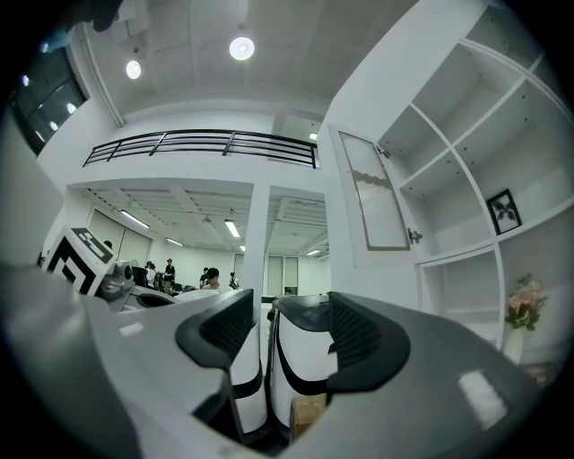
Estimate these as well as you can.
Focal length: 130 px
The distance from the camera to the point at (310, 265) is 21.1 feet.
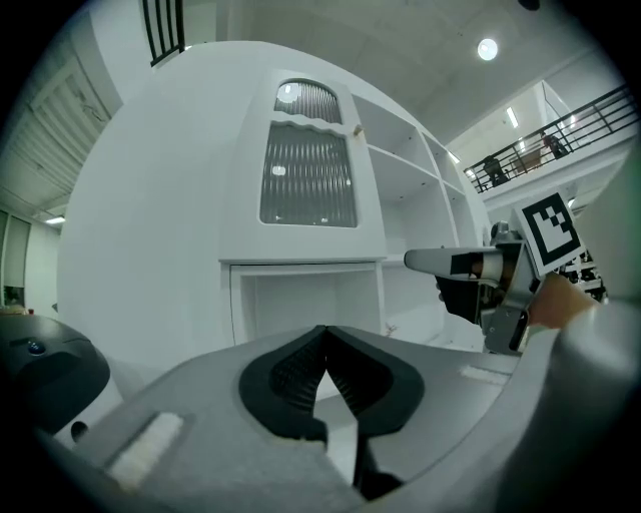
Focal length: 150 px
The distance from the camera to the point at (307, 277) is 1.6 feet.
